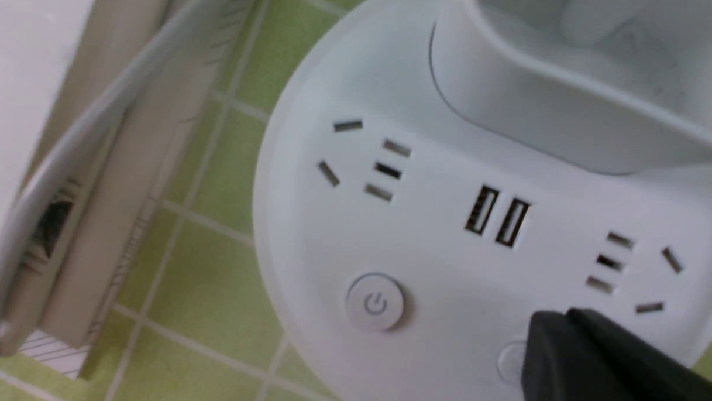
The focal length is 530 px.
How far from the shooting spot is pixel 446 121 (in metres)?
0.138

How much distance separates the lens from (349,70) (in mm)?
140

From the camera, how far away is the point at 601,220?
5.40 inches

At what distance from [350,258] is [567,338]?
0.062 meters

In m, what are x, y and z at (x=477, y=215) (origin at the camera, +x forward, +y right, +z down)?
(0.139, 0.032, 0.004)

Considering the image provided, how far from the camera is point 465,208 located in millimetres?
139

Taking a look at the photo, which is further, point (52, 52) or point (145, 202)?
point (145, 202)

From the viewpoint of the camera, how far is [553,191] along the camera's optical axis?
5.41 inches

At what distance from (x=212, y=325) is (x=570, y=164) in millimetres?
123

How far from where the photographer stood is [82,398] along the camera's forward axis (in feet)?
0.599

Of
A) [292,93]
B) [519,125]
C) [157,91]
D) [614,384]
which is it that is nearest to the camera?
[614,384]

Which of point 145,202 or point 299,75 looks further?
point 145,202

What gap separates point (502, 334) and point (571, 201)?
0.130 ft

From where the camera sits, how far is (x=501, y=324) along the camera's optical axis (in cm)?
14.0

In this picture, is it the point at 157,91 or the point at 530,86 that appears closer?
the point at 530,86

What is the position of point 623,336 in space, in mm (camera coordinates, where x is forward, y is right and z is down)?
(96, 49, 25)

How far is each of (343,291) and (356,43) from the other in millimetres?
66

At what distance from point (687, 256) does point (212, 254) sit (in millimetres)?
140

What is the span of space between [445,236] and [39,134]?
10.8cm

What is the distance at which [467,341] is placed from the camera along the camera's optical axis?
0.141m

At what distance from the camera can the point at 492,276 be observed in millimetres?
140

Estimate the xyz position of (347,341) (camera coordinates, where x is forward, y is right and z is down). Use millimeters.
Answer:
(144, -2, 39)

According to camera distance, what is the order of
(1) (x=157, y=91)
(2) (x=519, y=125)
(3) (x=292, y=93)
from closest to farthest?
1. (2) (x=519, y=125)
2. (3) (x=292, y=93)
3. (1) (x=157, y=91)
